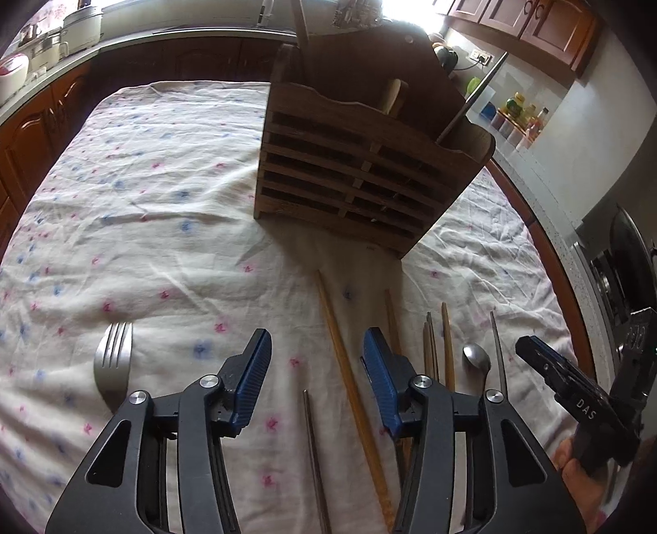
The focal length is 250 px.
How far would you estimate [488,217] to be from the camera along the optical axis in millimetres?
339

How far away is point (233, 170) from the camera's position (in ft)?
0.746

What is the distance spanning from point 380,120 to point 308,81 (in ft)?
0.234

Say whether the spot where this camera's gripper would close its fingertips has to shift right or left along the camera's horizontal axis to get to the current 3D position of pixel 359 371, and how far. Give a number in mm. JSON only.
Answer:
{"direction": "right", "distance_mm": 30}

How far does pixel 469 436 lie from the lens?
63 mm

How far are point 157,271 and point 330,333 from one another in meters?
0.130

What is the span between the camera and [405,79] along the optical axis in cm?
14.3

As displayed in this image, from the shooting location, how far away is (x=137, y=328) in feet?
0.432

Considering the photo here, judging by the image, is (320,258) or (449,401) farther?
(320,258)

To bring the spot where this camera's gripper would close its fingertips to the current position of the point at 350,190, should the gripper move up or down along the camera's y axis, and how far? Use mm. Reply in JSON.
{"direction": "up", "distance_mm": 91}

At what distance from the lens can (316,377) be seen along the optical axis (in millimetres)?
151

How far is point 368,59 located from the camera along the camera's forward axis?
13.5cm

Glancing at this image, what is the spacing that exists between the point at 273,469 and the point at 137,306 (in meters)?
0.134

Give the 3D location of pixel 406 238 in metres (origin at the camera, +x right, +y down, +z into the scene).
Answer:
(0.077, -0.027, 0.206)

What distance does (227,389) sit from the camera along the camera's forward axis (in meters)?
0.074

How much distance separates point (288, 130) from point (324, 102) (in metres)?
0.029

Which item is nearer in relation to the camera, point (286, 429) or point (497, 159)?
point (286, 429)

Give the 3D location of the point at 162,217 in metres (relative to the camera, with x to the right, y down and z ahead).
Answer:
(-0.126, -0.043, 0.178)

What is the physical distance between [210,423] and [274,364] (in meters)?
0.089

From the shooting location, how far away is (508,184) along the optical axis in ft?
1.536

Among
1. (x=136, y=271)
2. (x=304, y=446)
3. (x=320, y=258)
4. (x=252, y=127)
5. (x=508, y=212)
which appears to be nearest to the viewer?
(x=304, y=446)

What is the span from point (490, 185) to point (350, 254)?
426 mm

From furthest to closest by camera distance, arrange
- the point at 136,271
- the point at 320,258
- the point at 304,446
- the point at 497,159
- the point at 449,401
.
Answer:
the point at 497,159, the point at 320,258, the point at 136,271, the point at 304,446, the point at 449,401

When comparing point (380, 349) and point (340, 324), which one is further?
point (340, 324)

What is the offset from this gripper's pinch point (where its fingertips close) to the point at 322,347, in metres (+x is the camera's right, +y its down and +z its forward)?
(0.004, 0.017, 0.032)

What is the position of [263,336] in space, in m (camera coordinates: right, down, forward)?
(-0.024, 0.030, 0.112)

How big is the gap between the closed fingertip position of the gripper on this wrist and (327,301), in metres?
0.054
